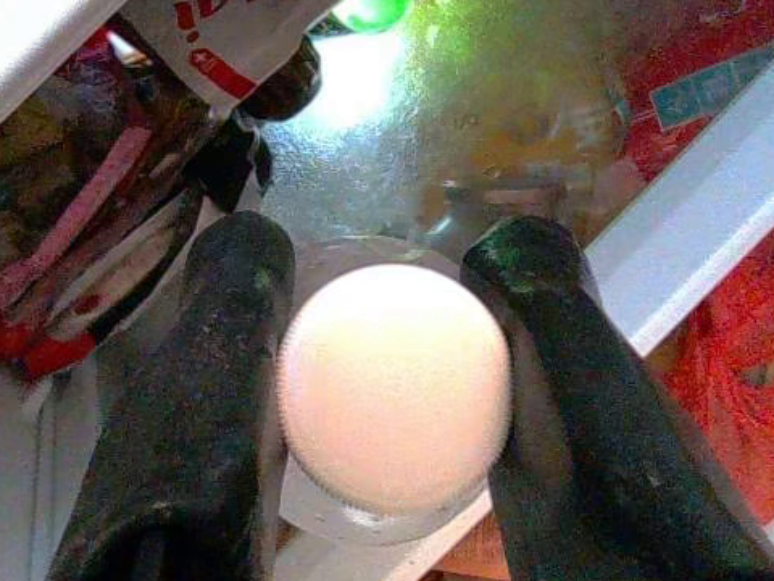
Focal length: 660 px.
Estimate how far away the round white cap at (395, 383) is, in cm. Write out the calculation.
Real size ≈ 2.8 cm
Endpoints: (395, 265), (395, 515)
Apparent size = 515 − 265 = 250 px
Depth = focal length × real size / apparent size = 660 × 2.8 / 250 = 7.4 cm
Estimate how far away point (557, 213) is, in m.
0.29
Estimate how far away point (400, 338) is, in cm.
7.7
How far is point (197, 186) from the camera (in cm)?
33.8
